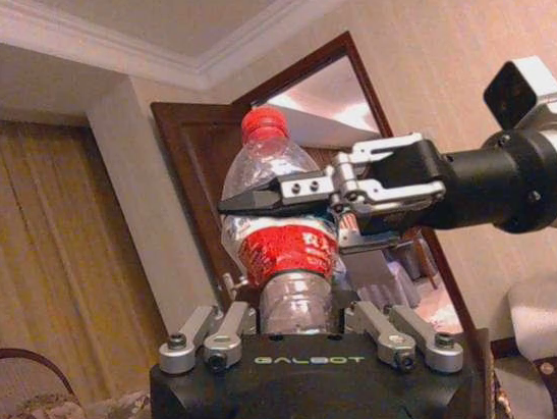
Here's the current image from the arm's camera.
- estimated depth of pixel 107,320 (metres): 2.52
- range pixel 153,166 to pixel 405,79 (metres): 1.53
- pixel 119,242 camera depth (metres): 2.81
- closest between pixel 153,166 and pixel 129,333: pixel 153,166
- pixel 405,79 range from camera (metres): 2.29
